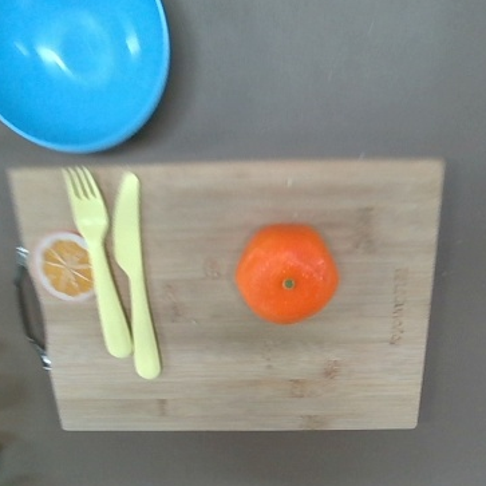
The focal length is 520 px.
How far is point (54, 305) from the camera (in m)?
0.44
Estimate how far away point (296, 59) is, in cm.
37.2
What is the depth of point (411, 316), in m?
0.43
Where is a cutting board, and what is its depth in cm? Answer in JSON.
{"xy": [344, 368], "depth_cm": 45.4}
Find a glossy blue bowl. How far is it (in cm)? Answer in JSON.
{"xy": [67, 64], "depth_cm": 36.2}
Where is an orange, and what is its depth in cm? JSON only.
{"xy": [288, 277], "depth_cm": 36.1}
